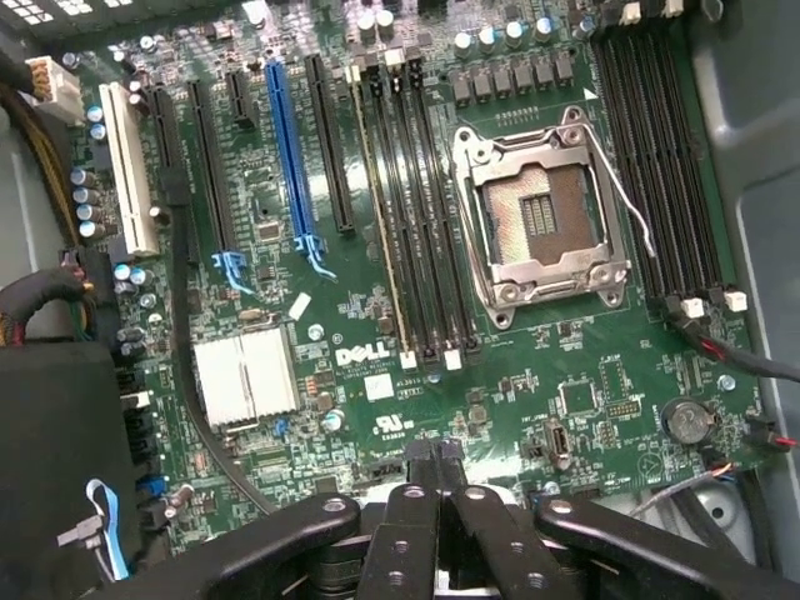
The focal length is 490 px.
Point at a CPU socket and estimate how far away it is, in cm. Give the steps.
Location: (543, 240)
Opposite edges: (526, 134), (558, 297)
Size in pixels = √((558 − 526)² + (297 − 134)²) = 166 px
True size ≈ 8.2 cm
Depth = focal length × true size ÷ size in pixels = 490 × 8.2 ÷ 166 = 24.2 cm
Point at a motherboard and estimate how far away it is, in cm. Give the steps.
Location: (434, 253)
Opposite edges: (115, 289), (720, 210)
Size in pixels = √((720 − 115)² + (289 − 210)²) = 610 px
True size ≈ 30.3 cm
Depth = focal length × true size ÷ size in pixels = 490 × 30.3 ÷ 610 = 24.3 cm
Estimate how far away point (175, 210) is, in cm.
23.2
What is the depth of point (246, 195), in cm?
25.3
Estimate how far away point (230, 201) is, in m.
0.25
